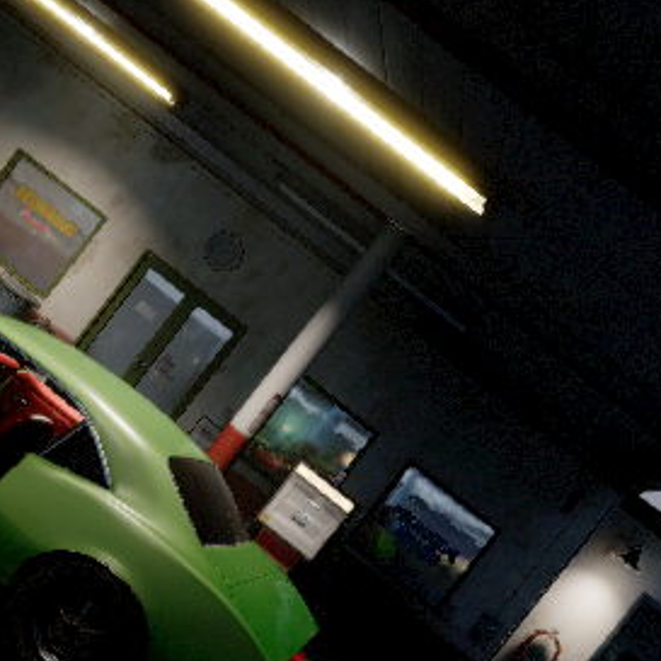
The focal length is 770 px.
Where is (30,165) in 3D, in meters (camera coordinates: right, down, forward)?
(-4.43, -2.26, 13.07)

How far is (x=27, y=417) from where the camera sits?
4.92m

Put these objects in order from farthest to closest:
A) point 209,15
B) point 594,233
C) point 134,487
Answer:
1. point 209,15
2. point 594,233
3. point 134,487

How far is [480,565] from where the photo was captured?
1069cm

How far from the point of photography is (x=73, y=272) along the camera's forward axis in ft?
41.2

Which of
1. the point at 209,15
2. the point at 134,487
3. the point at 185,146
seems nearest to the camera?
the point at 134,487

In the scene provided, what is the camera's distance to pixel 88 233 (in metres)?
12.7

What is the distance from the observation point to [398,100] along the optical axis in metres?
6.07

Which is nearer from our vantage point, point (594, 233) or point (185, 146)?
point (594, 233)

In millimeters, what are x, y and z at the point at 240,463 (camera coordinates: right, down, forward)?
(-1295, 2042, 11521)

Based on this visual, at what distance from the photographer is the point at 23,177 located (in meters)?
13.0

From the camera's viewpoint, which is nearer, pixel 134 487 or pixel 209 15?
pixel 134 487

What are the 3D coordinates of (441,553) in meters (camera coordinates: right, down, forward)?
(1.65, 3.28, 10.86)

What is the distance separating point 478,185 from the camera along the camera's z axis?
5.89 m

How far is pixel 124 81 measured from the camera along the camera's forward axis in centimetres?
1287

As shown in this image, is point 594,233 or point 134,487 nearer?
point 134,487

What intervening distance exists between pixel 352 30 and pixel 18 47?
9.32 meters

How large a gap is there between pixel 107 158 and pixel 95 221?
37.2 inches

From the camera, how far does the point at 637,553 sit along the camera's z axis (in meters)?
10.7

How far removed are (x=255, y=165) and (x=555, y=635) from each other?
816cm

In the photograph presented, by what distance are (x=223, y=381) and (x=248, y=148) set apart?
10.5 feet

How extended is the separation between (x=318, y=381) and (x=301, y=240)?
202cm

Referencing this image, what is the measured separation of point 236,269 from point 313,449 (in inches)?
114
